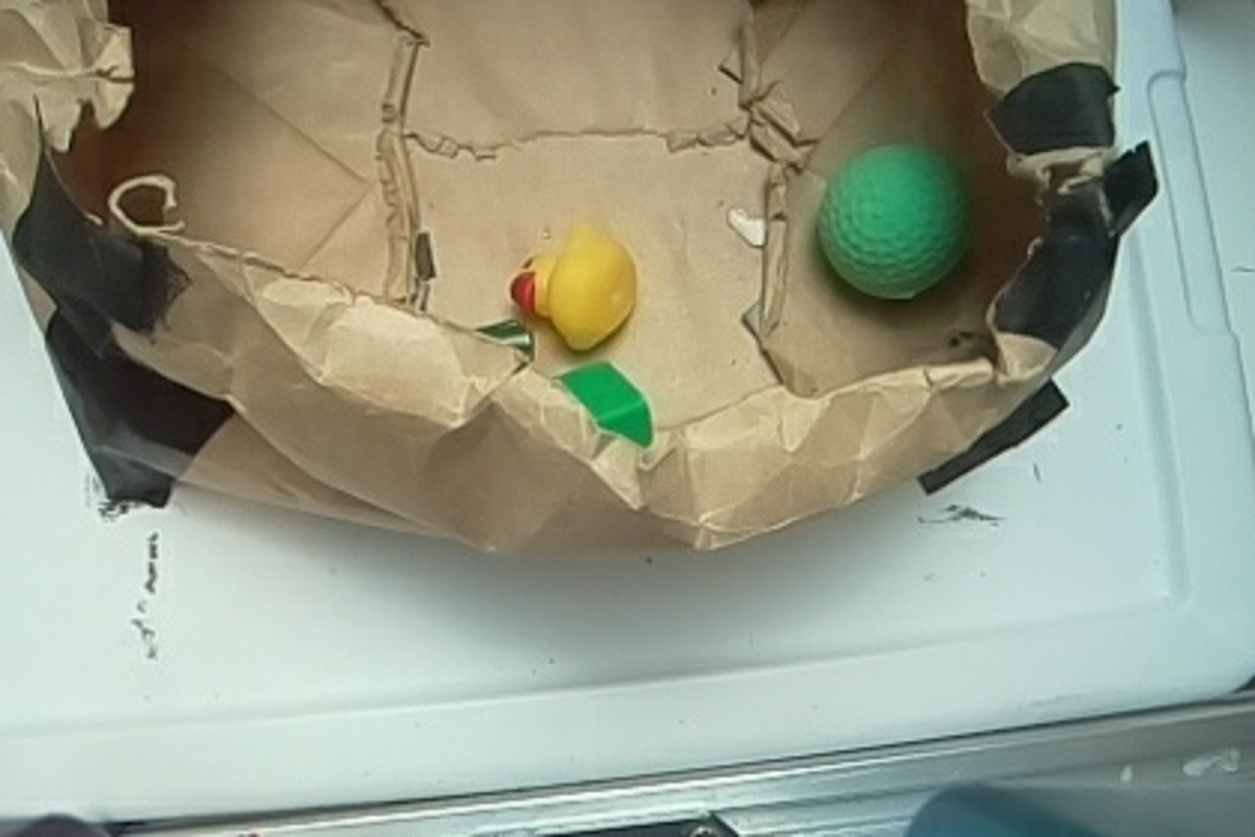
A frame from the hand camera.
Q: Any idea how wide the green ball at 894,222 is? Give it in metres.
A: 0.039
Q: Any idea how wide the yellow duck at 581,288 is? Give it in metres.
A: 0.030
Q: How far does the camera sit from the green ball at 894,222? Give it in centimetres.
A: 25.8
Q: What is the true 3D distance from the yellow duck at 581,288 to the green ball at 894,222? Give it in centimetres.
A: 8.5
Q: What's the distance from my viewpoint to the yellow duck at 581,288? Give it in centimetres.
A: 27.4
